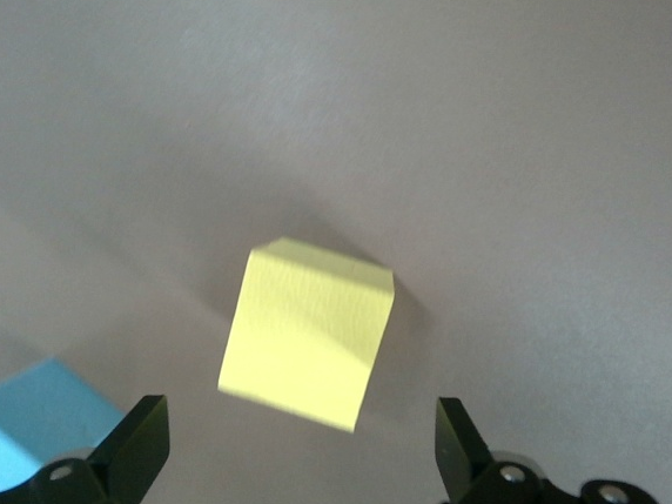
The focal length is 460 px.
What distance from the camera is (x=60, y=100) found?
248 millimetres

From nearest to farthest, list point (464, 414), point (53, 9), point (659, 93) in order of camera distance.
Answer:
point (464, 414)
point (659, 93)
point (53, 9)

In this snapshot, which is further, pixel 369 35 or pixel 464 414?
pixel 369 35

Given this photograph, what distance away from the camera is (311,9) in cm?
22.9

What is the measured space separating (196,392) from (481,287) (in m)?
0.170

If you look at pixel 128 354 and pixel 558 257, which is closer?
pixel 558 257

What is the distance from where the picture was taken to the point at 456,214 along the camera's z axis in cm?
23.4

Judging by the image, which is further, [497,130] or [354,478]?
[354,478]

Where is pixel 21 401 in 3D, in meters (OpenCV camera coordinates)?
(-0.163, 0.077, 0.232)

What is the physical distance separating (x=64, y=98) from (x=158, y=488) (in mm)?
233

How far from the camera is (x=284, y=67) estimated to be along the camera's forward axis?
0.234 metres

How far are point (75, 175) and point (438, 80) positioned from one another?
0.204 metres

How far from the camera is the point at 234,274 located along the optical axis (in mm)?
251

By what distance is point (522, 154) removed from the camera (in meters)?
0.227

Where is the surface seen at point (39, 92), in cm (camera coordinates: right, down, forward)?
(-16.5, -8.9, 24.9)

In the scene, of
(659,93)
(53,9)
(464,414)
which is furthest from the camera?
(53,9)

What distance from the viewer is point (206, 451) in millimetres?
266

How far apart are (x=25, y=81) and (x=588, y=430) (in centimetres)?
36.1

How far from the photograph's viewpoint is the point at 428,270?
239 mm

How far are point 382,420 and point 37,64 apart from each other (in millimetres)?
274

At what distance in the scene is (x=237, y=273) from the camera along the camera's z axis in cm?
25.0

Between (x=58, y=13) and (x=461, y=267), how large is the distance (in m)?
0.256

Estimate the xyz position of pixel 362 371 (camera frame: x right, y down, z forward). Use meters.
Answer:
(0.011, 0.049, 0.185)
